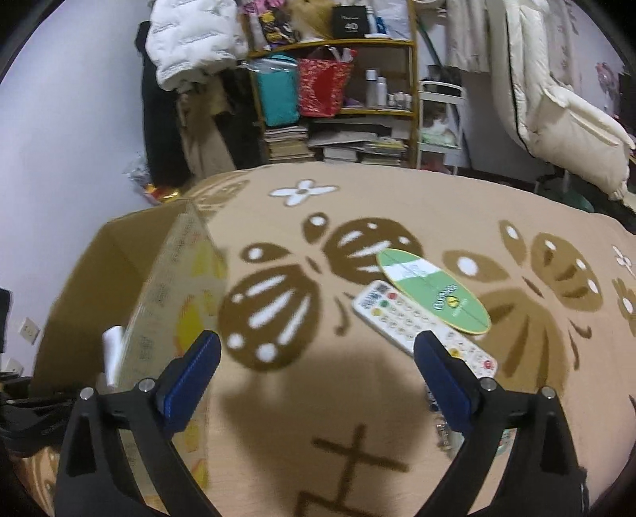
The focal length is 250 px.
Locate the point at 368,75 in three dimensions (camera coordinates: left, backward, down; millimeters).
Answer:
(-213, -794, -792)

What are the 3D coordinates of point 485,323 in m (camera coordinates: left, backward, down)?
(-0.161, -0.191, 0.058)

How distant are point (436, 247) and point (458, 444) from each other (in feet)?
0.723

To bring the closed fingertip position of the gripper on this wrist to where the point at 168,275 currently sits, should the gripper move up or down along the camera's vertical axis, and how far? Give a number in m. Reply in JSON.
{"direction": "up", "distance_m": 0.028}

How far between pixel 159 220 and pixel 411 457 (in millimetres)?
317

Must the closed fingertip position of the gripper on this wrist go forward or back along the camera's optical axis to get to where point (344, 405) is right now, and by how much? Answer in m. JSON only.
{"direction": "forward", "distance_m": 0.043}

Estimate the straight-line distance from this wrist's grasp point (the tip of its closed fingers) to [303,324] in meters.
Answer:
0.103

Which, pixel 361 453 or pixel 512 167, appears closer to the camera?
pixel 361 453

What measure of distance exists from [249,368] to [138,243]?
19.5 centimetres

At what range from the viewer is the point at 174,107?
2.367 feet

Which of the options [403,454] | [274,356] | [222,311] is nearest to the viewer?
[403,454]

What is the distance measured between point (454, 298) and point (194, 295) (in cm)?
24.3

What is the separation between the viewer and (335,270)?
0.269m

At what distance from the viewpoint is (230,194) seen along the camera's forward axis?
443 mm

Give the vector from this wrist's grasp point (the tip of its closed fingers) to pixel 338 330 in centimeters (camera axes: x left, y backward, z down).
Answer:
(-1.8, -9.2, 2.5)

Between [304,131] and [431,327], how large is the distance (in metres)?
1.001

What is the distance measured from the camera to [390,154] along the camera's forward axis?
39.63 inches

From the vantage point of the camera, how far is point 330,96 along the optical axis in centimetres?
78.3

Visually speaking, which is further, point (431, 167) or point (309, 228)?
point (431, 167)

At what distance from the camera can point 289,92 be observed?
0.796 metres

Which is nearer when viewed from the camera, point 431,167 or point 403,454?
point 403,454

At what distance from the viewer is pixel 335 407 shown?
172 mm

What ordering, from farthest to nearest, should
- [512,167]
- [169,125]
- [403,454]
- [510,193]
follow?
1. [512,167]
2. [169,125]
3. [510,193]
4. [403,454]

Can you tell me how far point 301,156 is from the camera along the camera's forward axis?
1046 mm

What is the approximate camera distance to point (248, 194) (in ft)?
1.363

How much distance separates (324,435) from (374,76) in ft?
3.756

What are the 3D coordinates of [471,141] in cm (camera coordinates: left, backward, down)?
(-83.8, -102.3, -66.8)
